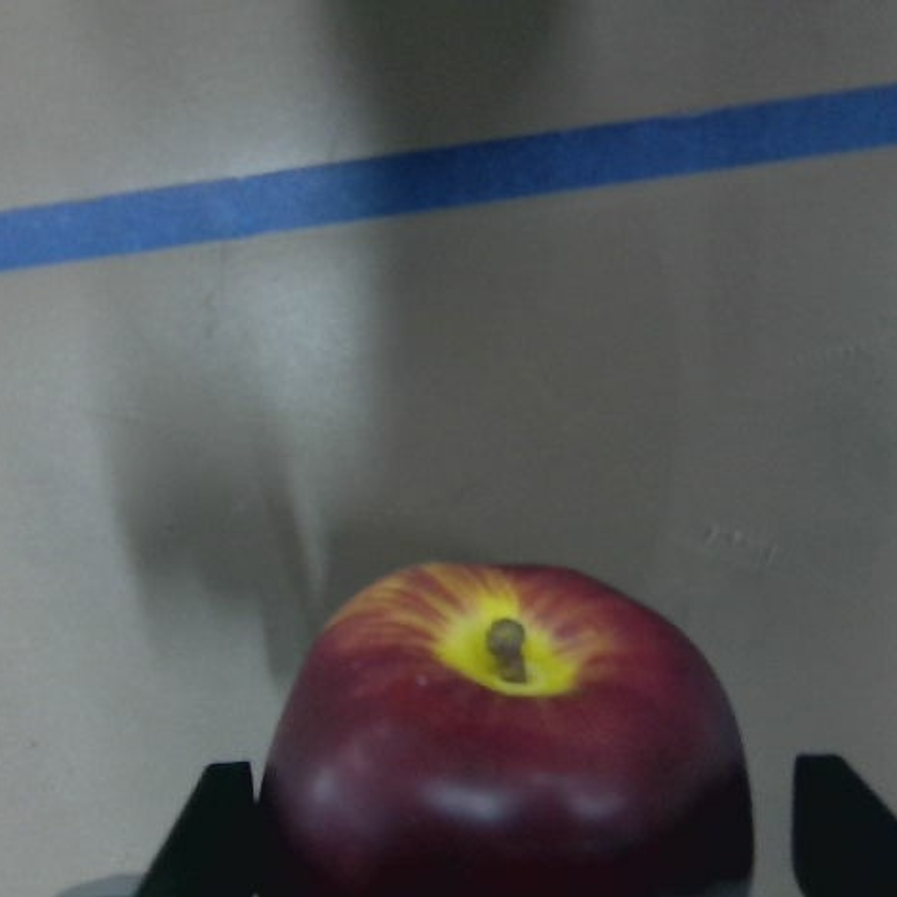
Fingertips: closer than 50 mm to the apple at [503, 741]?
yes

